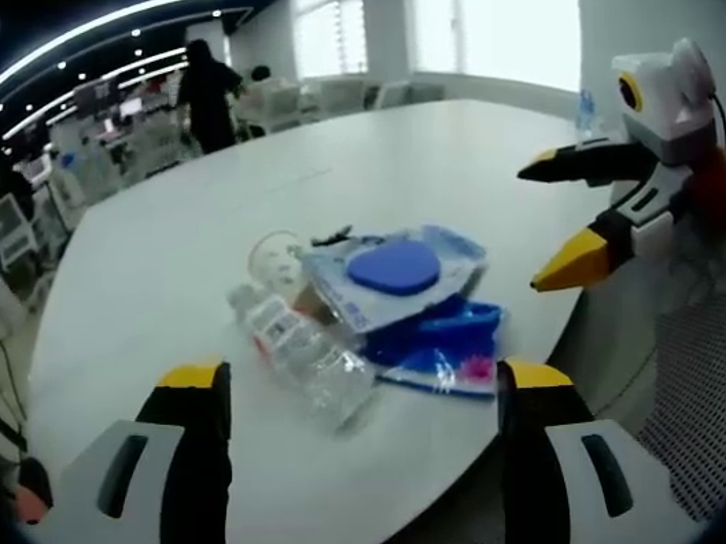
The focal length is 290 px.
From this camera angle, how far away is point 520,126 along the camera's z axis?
987mm

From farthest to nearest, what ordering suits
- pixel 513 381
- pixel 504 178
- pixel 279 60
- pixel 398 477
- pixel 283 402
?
1. pixel 279 60
2. pixel 504 178
3. pixel 283 402
4. pixel 398 477
5. pixel 513 381

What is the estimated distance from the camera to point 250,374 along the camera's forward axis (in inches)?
9.70

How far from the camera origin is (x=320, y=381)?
8.20 inches

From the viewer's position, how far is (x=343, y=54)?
2903mm

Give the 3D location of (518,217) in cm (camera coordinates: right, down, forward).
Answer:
(25.5, -8.5, 42.5)

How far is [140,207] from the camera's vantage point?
609 millimetres

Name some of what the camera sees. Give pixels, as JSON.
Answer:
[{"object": "clear plastic bottle", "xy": [299, 358]}]

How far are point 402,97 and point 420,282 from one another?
1.628 m

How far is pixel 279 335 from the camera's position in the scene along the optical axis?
21.8 cm

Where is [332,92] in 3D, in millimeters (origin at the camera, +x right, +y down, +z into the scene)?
(-302, -1767, 2483)

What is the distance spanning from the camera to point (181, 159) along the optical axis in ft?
7.913

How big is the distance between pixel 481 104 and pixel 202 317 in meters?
1.837

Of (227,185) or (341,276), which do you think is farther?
(227,185)

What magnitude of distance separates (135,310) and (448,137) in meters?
0.914

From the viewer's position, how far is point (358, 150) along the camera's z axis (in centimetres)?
75.4

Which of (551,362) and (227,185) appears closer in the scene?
(551,362)

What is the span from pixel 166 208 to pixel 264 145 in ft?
1.547
